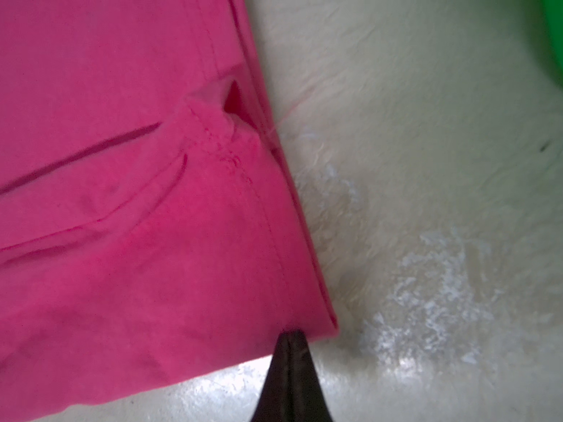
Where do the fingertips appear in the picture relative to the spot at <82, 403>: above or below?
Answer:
Above.
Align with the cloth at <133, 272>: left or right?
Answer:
Left.
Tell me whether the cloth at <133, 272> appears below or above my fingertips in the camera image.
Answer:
Above.
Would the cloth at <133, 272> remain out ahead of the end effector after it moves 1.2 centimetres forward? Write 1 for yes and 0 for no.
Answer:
1
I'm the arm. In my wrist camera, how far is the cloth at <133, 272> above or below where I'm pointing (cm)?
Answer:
Up: 1.8 centimetres.
